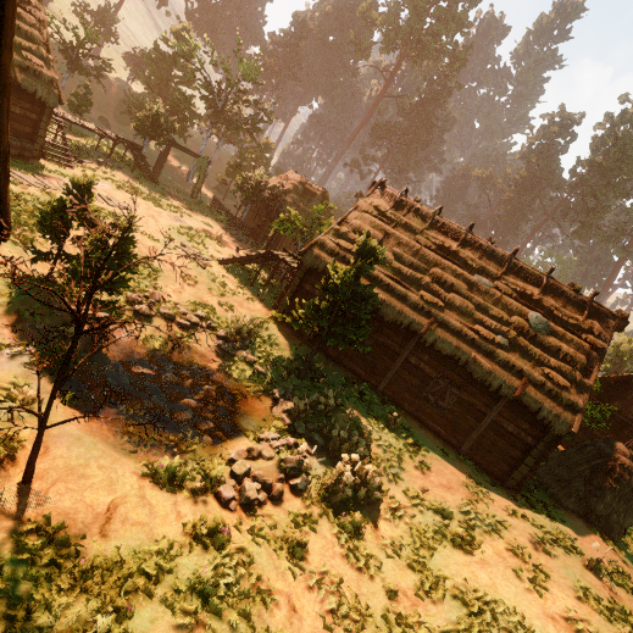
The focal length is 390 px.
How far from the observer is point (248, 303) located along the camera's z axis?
1860 centimetres

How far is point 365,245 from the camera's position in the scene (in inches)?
558

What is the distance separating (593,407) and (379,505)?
58.6 feet

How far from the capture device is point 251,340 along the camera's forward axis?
1621cm

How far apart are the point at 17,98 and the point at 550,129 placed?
240 feet

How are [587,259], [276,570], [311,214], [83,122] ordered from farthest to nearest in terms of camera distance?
1. [587,259]
2. [311,214]
3. [83,122]
4. [276,570]

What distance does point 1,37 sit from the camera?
11.4ft

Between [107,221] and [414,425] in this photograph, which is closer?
[414,425]

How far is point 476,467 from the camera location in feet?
50.4

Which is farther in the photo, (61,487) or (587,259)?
(587,259)

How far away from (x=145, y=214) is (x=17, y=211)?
7.99 m

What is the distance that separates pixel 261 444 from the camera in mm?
11316

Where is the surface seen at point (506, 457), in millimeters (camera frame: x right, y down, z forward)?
(7347, 5471, 15179)

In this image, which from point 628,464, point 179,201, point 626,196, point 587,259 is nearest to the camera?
point 628,464

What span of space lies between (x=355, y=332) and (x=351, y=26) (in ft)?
237

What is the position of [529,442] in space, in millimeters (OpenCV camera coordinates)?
(8059, 4750, 14850)

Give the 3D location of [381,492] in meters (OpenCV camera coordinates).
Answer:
(1.97, 5.38, 11.98)

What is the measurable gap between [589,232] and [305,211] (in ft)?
181

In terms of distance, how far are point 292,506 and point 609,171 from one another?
72.4 m

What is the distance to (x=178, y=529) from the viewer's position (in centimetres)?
768

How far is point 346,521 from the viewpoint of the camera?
33.3 ft

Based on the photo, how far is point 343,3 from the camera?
216 feet

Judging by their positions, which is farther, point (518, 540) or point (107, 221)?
point (107, 221)
